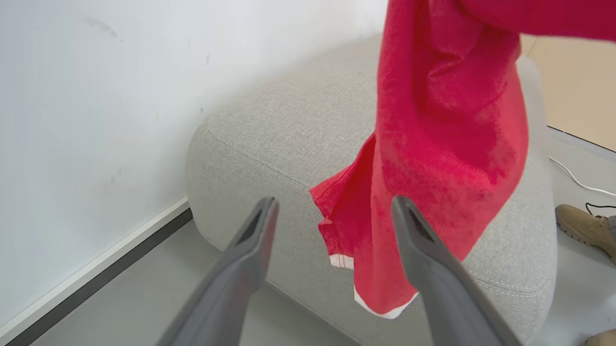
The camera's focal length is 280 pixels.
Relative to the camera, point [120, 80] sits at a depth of 0.44 meters.
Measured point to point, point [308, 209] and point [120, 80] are 0.35 meters apart.
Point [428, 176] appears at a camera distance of 0.13 meters.
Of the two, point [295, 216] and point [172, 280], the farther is point [172, 280].
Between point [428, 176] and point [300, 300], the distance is 0.39 meters.
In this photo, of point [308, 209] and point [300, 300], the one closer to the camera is point [308, 209].
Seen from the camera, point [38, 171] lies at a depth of 0.39 meters.
